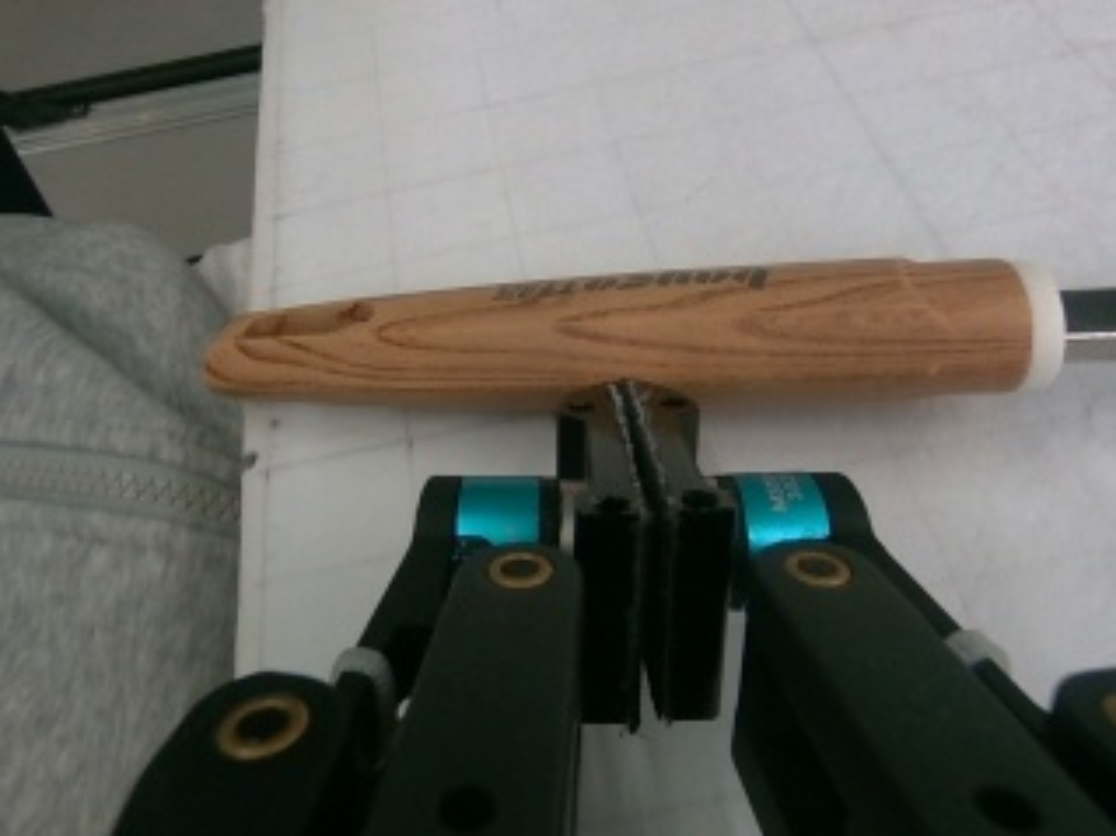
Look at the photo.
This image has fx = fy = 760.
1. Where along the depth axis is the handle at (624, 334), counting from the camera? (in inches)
3.8 in
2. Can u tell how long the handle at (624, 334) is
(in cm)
12.5 cm
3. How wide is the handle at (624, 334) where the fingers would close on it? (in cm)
1.4 cm
